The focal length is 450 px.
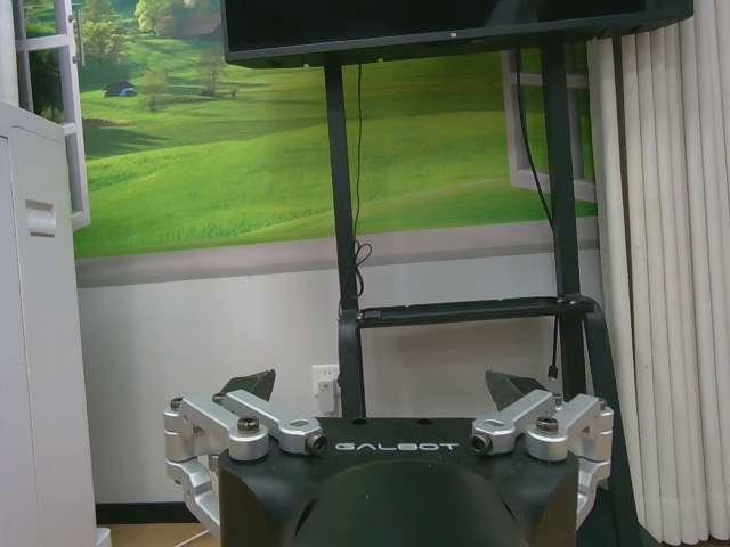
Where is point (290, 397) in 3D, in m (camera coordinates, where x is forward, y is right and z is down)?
(1.231, -0.188, 0.331)

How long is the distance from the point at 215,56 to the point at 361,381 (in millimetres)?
958

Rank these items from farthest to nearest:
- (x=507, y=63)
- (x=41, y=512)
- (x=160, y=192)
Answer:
1. (x=160, y=192)
2. (x=507, y=63)
3. (x=41, y=512)

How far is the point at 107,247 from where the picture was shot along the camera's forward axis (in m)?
1.26

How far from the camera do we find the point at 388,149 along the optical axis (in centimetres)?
118.6

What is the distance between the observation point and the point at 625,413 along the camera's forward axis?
1019mm

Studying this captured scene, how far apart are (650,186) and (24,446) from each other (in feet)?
4.59

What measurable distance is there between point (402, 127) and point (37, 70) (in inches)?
41.54

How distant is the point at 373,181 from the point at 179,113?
575 millimetres

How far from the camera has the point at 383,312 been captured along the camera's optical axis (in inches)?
41.52

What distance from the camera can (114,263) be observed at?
4.150 feet

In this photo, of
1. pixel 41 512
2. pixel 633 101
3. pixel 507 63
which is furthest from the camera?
pixel 507 63

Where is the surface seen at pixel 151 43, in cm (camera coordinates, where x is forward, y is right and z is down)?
(123.6, -57.9, -65.3)

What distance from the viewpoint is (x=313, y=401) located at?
4.022 ft

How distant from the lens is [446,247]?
1.18 m

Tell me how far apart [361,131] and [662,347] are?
2.923 ft

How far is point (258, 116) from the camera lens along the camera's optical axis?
1.22 meters

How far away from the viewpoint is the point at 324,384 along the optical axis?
1.19 metres

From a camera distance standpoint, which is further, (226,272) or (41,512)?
(226,272)

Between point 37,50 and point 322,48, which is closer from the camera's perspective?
point 322,48

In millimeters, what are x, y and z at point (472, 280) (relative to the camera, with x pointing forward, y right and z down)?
(1179, 301, 10)

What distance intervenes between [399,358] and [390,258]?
271 mm

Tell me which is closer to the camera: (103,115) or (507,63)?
(507,63)
